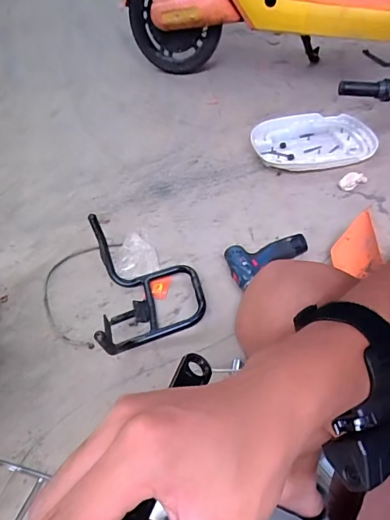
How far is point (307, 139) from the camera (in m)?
1.237
